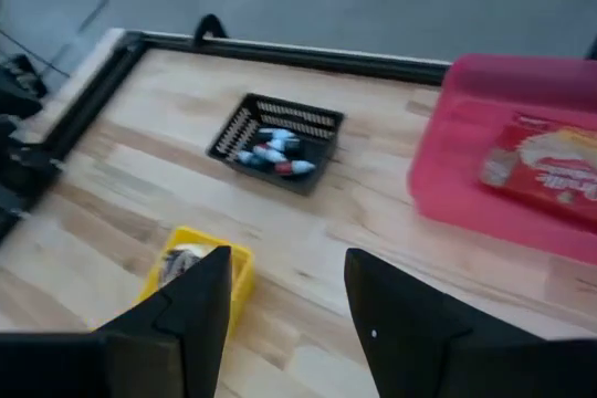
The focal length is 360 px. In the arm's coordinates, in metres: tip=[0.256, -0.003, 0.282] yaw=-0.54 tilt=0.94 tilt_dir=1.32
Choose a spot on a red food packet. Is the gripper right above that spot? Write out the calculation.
Red food packet: at (546, 165)
Going straight down, the gripper lands at: (376, 362)
Error right in the picture ≈ 0.195 m
Error up in the picture ≈ 0.174 m
Picture right, in the arm's axes = (cos(yaw), sin(yaw)) = (cos(-0.54), sin(-0.54)) = (0.858, -0.514)
Picture up, in the arm's axes = (-sin(yaw), cos(yaw)) = (0.514, 0.858)
Move = error right × picture right + error up × picture up = 0.195 × (0.858, -0.514) + 0.174 × (0.514, 0.858) = (0.257, 0.049) m
Target = tip + move = (0.256, -0.003) + (0.257, 0.049) = (0.513, 0.046) m
Length of the move = √(0.257² + 0.049²) = 0.262 m
Lined up (within 0.02 m)? 0.262 ≥ 0.02, so no
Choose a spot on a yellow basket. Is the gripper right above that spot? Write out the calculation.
Yellow basket: at (185, 236)
Going straight down, the gripper lands at: (376, 362)
Error right in the picture ≈ -0.198 m
Error up in the picture ≈ 0.142 m
Picture right, in the arm's axes = (cos(yaw), sin(yaw)) = (cos(-0.54), sin(-0.54)) = (0.858, -0.514)
Picture up, in the arm's axes = (-sin(yaw), cos(yaw)) = (0.514, 0.858)
Move = error right × picture right + error up × picture up = -0.198 × (0.858, -0.514) + 0.142 × (0.514, 0.858) = (-0.097, 0.224) m
Target = tip + move = (0.256, -0.003) + (-0.097, 0.224) = (0.159, 0.221) m
Length of the move = √((-0.097)² + 0.224²) = 0.244 m
Lined up (within 0.02 m)? 0.244 ≥ 0.02, so no
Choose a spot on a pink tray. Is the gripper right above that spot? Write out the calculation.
Pink tray: at (496, 86)
Going straight down, the gripper lands at: (376, 362)
Error right in the picture ≈ 0.181 m
Error up in the picture ≈ 0.283 m
Picture right, in the arm's axes = (cos(yaw), sin(yaw)) = (cos(-0.54), sin(-0.54)) = (0.858, -0.514)
Picture up, in the arm's axes = (-sin(yaw), cos(yaw)) = (0.514, 0.858)
Move = error right × picture right + error up × picture up = 0.181 × (0.858, -0.514) + 0.283 × (0.514, 0.858) = (0.301, 0.150) m
Target = tip + move = (0.256, -0.003) + (0.301, 0.150) = (0.557, 0.147) m
Length of the move = √(0.301² + 0.150²) = 0.336 m
Lined up (within 0.02 m)? 0.336 ≥ 0.02, so no
